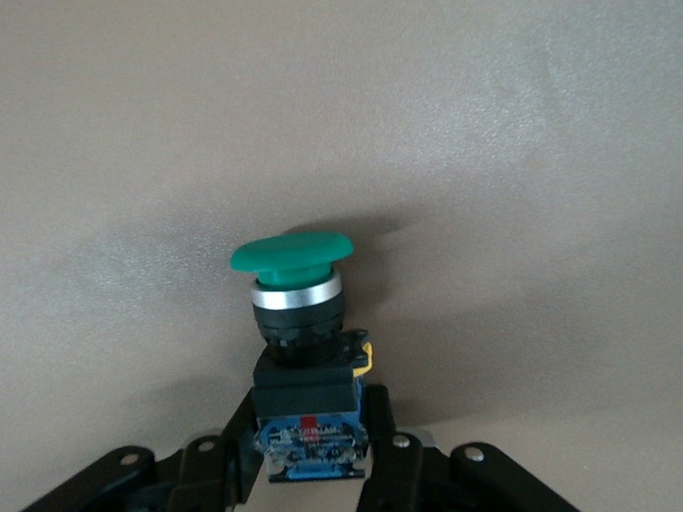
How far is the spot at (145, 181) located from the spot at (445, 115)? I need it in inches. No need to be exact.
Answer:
4 in
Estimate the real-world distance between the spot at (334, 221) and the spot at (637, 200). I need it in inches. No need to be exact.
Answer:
4 in
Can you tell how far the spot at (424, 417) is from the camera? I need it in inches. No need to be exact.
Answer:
6 in
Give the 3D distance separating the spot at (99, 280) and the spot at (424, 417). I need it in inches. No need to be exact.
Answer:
5 in
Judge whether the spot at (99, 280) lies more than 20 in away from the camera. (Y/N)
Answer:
N
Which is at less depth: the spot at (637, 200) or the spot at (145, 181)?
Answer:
the spot at (637, 200)
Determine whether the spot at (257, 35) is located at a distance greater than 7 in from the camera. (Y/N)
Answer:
N
